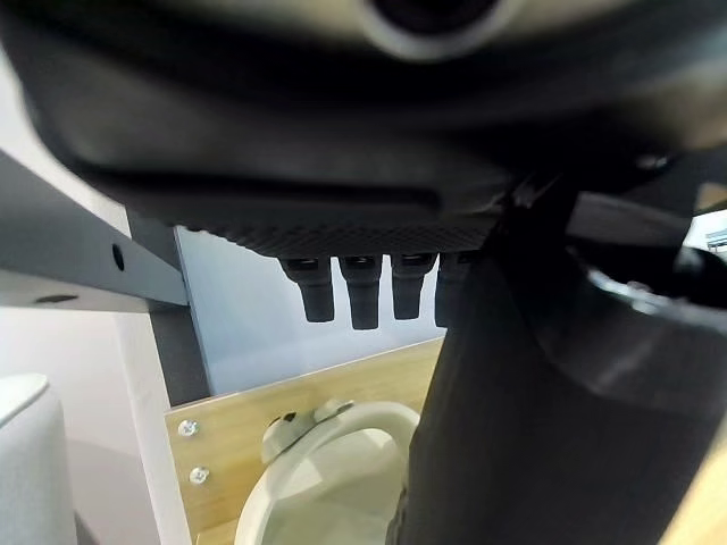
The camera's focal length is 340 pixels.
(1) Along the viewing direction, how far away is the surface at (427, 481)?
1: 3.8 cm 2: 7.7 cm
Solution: 2
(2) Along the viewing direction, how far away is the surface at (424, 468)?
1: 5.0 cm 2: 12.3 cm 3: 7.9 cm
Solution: 3
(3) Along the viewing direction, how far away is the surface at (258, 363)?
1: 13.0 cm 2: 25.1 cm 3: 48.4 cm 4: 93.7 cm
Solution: 2
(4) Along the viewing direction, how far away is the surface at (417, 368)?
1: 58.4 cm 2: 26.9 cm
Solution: 2
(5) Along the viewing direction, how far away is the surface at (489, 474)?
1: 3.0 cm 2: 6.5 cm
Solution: 2
